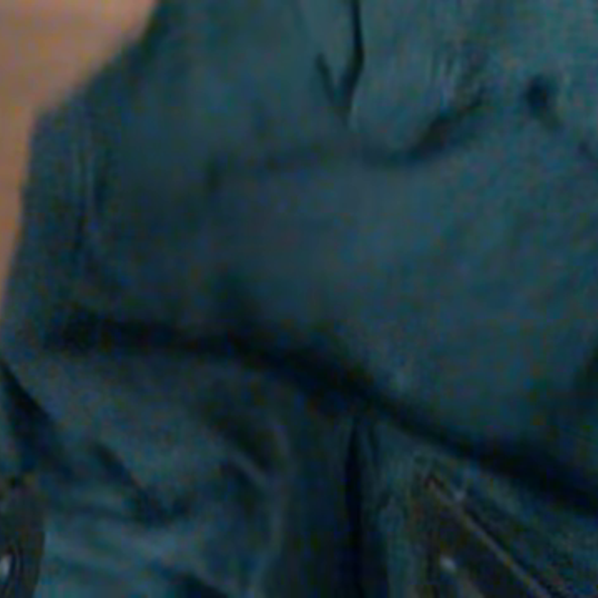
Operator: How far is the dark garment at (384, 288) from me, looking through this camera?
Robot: 16.1 cm
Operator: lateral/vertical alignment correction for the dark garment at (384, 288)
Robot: right: 4.7 cm and up: 0.5 cm
